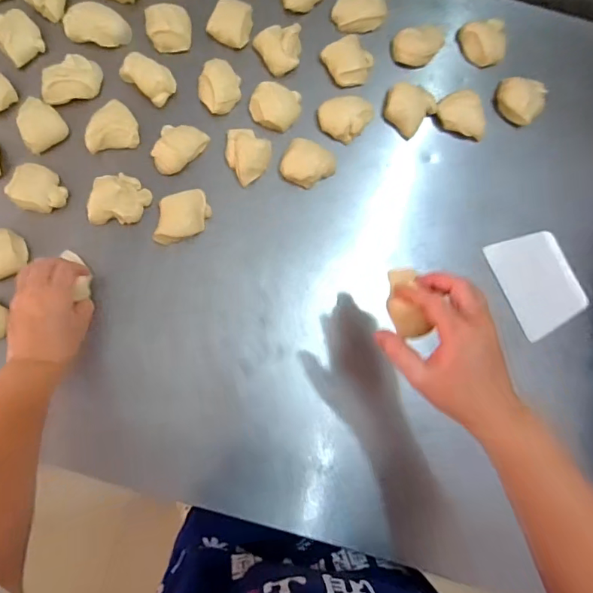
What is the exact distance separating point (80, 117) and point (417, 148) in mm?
462

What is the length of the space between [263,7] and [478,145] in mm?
360

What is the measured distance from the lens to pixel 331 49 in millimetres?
641

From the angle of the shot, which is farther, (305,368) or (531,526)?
(305,368)

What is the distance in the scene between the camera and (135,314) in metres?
0.599

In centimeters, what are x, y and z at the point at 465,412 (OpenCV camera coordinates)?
(14.3, 9.9, 43.4)

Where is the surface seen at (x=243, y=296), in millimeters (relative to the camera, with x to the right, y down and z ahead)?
(-68, -1, 598)

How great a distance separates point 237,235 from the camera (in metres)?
0.608

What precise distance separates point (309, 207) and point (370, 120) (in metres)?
0.149

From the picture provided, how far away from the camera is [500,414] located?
0.416 meters

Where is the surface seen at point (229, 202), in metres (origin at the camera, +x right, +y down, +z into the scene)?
(-0.089, -0.122, 0.609)

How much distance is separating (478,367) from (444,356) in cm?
2.9

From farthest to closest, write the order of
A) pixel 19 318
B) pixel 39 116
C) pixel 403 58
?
pixel 403 58, pixel 39 116, pixel 19 318

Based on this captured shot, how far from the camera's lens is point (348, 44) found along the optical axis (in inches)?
25.11

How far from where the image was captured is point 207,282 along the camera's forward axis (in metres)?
0.591

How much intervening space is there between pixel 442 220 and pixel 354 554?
0.450 metres

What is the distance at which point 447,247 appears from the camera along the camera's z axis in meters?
0.673

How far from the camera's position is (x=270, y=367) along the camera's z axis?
598 mm

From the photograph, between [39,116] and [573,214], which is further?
[573,214]

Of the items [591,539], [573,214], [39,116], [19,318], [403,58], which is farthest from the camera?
[573,214]

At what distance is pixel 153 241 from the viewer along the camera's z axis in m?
0.589

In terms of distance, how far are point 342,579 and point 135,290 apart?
40.0cm

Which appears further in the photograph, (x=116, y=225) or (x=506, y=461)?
(x=116, y=225)
